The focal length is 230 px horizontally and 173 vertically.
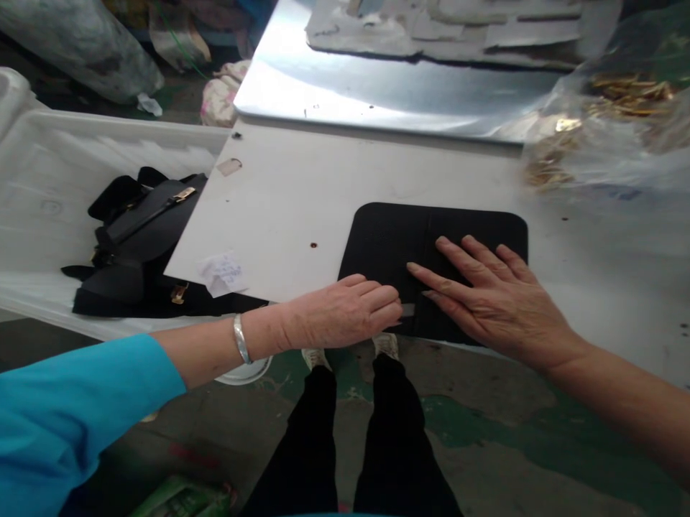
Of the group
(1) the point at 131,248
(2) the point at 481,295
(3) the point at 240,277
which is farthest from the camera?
(1) the point at 131,248

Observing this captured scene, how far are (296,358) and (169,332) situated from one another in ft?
3.122

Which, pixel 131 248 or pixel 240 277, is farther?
pixel 131 248

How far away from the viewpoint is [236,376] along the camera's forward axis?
0.950 ft

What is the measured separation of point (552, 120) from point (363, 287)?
329 mm

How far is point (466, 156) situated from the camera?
30.3 centimetres

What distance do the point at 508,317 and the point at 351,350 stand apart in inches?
37.13

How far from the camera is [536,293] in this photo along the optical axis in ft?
0.800

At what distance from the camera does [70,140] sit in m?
0.430

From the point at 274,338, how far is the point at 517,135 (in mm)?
399

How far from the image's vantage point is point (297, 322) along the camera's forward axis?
0.209 meters

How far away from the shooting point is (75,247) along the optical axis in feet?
1.667

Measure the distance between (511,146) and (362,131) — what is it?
176 millimetres

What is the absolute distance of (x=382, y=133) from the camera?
0.308 m

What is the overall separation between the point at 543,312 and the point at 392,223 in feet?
0.589

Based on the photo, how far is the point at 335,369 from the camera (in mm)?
987

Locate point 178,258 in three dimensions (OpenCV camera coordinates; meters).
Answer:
(-0.215, 0.001, 0.264)

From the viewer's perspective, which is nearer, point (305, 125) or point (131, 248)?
point (305, 125)

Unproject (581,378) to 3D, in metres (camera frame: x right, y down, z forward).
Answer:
(0.176, 0.122, 0.204)

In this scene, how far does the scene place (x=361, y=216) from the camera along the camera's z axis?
28.8 centimetres

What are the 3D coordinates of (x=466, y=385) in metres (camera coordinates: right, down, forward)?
(0.471, 0.682, 0.996)

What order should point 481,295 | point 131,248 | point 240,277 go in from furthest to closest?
point 131,248 > point 240,277 > point 481,295

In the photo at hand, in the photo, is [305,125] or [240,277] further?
[305,125]
